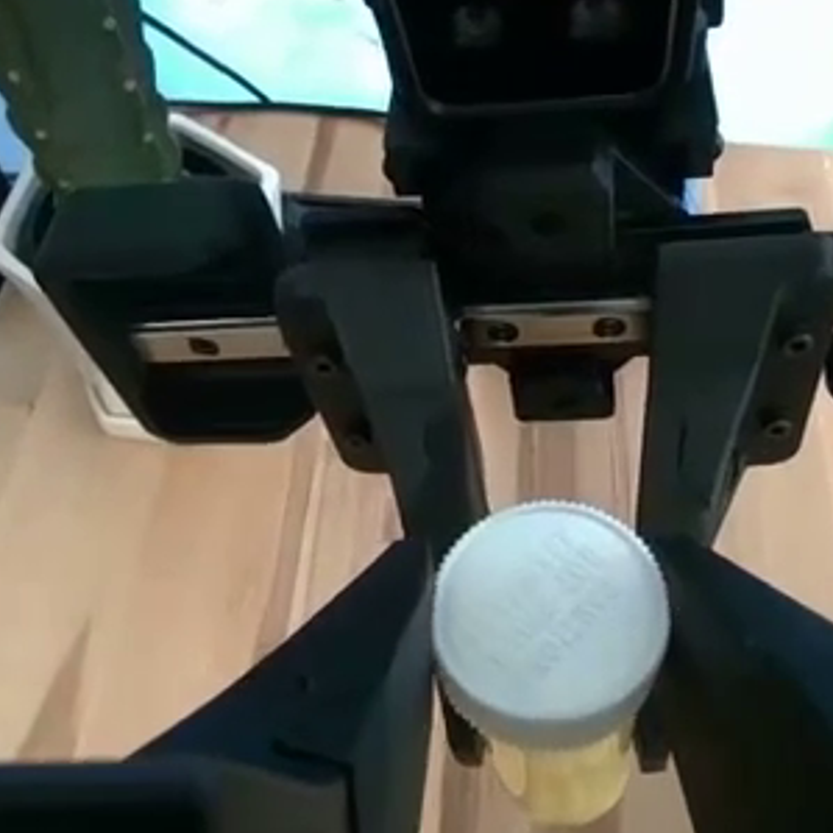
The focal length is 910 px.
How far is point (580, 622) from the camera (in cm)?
9.6
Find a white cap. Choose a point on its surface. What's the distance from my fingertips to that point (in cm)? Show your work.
Where the fingertips would meet: pixel (549, 573), depth ≈ 10.9 cm
White cap: pixel (547, 586), depth ≈ 9.8 cm
Ahead = object depth - fingertip depth = 9.8 - 10.9 = -1.1 cm
Right of the fingertips ≈ -0.1 cm
Down from the fingertips ≈ 0.0 cm
Total distance = √(ahead² + right² + down²) = √((-1.1)² + (-0.1)² + 0.0²) = 1.1 cm
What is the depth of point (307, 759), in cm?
5.8
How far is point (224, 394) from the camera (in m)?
0.188
